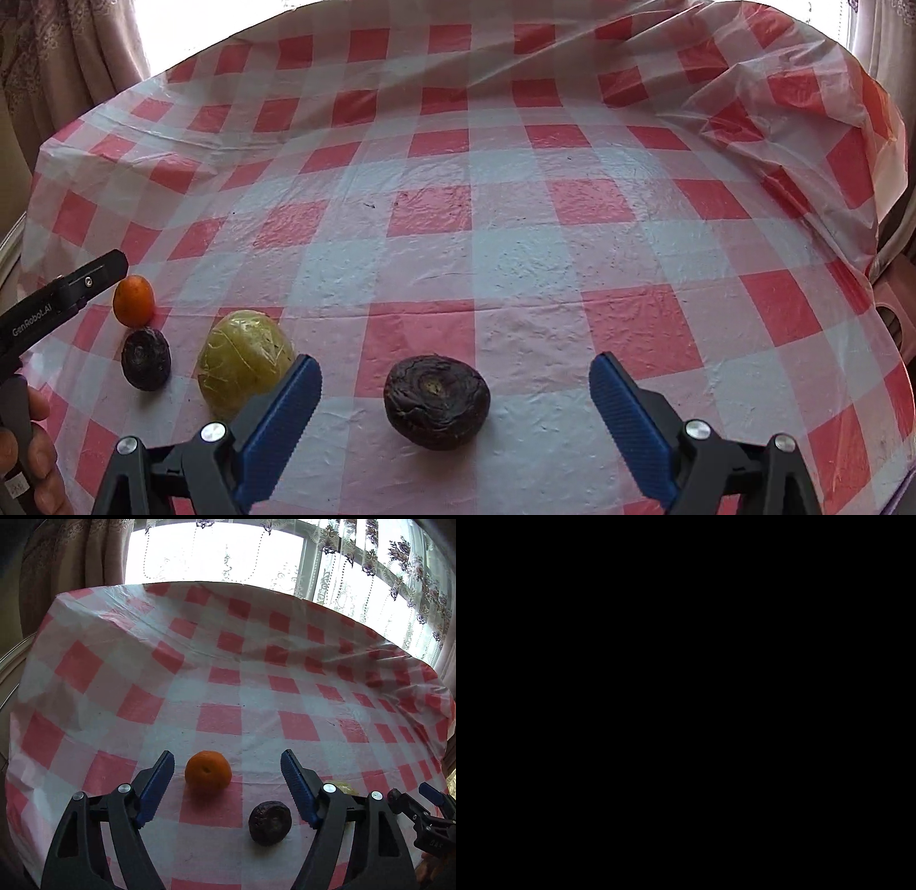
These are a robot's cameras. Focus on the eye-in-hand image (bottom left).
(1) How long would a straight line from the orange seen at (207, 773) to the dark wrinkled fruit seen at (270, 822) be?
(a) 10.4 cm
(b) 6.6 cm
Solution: b
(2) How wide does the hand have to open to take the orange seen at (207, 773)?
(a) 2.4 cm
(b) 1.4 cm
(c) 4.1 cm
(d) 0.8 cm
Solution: c
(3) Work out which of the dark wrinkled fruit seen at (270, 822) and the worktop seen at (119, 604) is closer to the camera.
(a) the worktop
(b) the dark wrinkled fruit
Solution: b
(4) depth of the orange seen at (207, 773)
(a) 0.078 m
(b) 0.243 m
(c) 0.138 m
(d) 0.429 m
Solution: c
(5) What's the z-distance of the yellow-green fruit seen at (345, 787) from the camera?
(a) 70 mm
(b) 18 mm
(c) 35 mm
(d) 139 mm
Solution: d
